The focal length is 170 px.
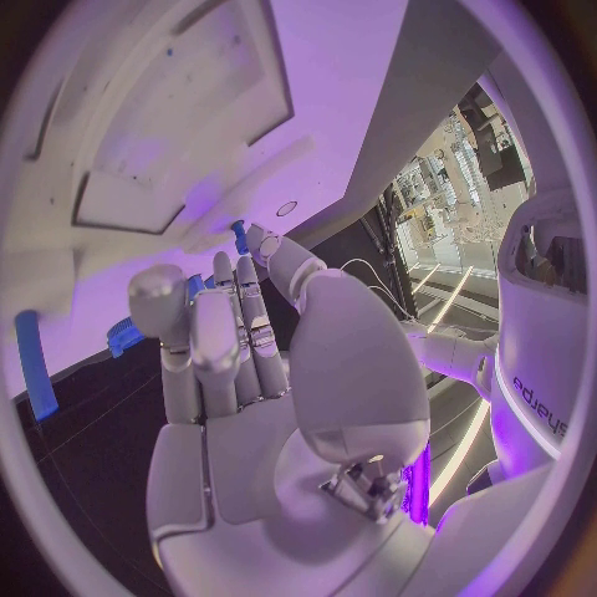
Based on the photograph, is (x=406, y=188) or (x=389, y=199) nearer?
(x=389, y=199)

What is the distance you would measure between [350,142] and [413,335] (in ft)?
1.51

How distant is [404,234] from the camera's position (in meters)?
3.07

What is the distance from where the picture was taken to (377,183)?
0.837 ft

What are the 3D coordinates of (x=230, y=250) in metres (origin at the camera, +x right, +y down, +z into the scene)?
(-0.064, -0.040, 0.167)

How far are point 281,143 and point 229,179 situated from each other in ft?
0.10

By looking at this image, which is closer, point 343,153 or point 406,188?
point 343,153

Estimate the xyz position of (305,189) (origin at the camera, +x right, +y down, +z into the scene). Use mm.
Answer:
(12, -81, 144)

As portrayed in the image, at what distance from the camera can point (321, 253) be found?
66.0 cm

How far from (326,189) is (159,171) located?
0.17m

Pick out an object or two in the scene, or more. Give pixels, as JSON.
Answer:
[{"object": "board", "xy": [187, 112]}]

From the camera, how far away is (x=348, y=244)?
2.146 ft

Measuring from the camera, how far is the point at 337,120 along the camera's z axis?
76 millimetres

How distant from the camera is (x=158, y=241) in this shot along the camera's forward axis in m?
0.08

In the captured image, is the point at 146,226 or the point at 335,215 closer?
the point at 146,226

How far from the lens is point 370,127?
0.307 feet

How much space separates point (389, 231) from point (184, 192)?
2.417 ft

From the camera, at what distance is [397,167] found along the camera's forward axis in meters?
0.22
